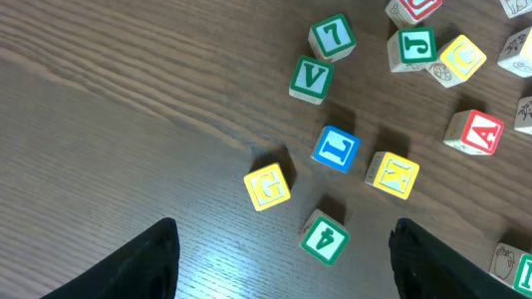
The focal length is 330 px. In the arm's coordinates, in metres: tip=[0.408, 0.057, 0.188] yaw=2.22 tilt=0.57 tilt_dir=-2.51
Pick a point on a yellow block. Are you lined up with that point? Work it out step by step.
Yellow block: at (267, 187)
Spot straight below the gripper: (277, 188)
Error right in the picture ≈ -0.008 m
Error up in the picture ≈ 0.000 m
Picture right, in the arm's axes = (cos(yaw), sin(yaw)) = (cos(2.22), sin(2.22)) = (-0.605, 0.797)
Picture up, in the arm's axes = (-sin(yaw), cos(yaw)) = (-0.797, -0.605)
Move = error right · picture right + error up · picture up = -0.008 · (-0.605, 0.797) + 0.000 · (-0.797, -0.605) = (0.005, -0.006) m
Goal = tip + move = (0.408, 0.057) + (0.005, -0.006) = (0.413, 0.051) m
Distance to move = √(0.005² + (-0.006)²) = 0.008 m
Lined up (within 0.02 m)? 0.008 < 0.02, so yes
